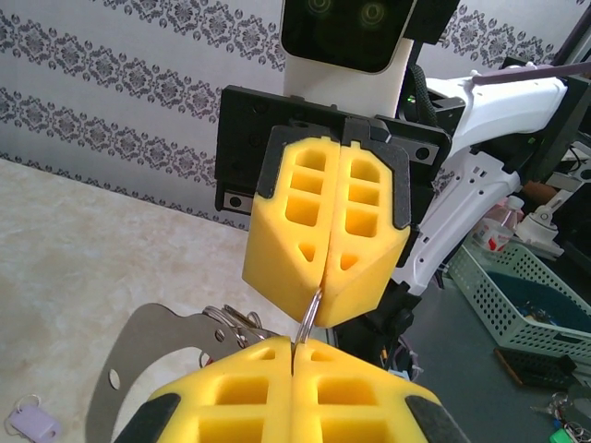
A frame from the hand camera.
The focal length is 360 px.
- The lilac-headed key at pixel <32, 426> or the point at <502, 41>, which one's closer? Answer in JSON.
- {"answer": "lilac-headed key at pixel <32, 426>"}
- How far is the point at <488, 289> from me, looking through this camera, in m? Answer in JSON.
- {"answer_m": 0.734}
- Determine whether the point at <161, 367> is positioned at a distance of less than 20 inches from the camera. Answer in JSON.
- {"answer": true}
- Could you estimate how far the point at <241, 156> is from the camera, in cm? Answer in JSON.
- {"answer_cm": 16.3}
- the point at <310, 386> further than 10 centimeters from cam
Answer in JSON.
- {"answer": false}
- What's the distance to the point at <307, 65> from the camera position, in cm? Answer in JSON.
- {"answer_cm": 15.1}
